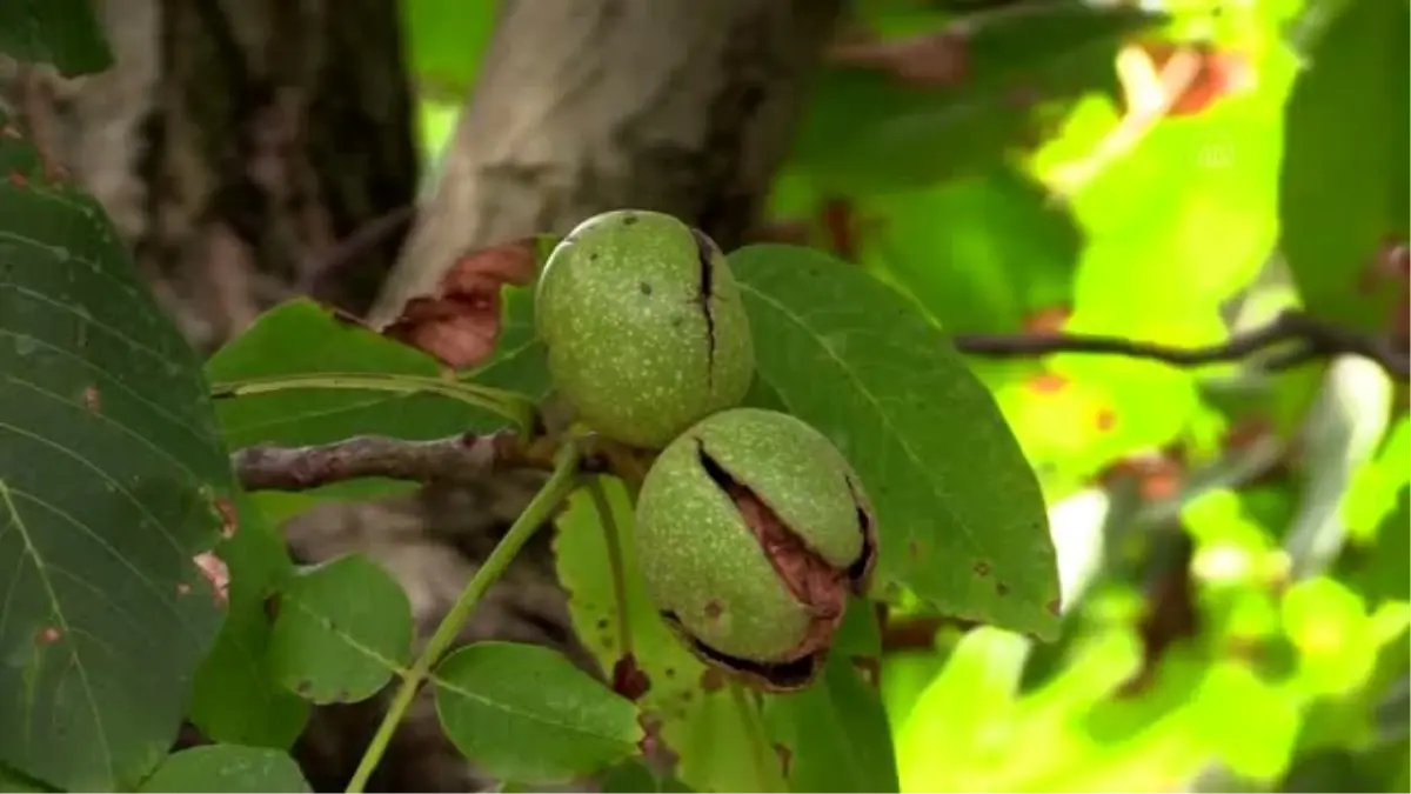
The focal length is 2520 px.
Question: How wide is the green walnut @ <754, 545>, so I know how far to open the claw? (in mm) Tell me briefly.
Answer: I'd say 49 millimetres.

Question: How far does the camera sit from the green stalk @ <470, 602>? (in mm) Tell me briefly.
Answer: 438 millimetres.

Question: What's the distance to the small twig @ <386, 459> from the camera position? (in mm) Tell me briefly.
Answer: 461 millimetres or so.

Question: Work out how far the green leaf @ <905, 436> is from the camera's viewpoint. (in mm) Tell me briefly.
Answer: Estimated at 505 millimetres.

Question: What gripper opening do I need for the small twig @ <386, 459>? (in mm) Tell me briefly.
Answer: That'd be about 7 millimetres.

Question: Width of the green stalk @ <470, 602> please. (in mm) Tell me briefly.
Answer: Something like 3 millimetres.

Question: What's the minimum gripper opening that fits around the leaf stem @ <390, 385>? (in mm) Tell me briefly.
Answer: Best guess: 3 millimetres.

